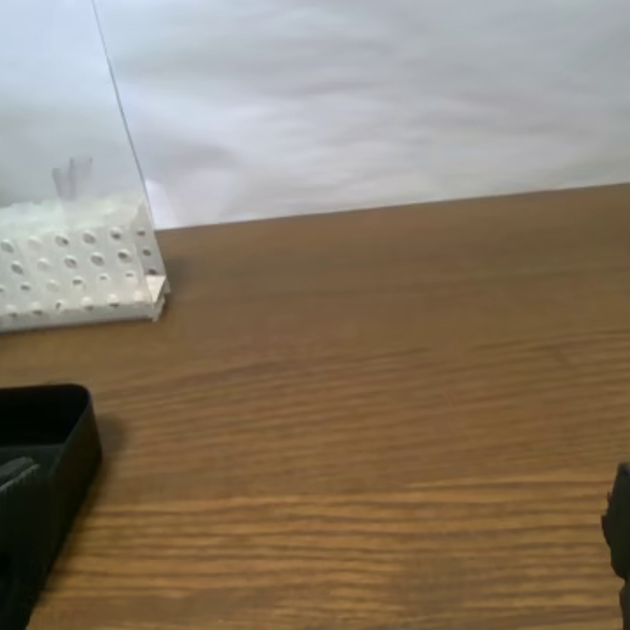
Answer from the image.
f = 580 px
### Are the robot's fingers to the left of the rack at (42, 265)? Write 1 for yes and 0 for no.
0

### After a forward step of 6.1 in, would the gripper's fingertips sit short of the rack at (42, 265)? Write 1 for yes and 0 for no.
1

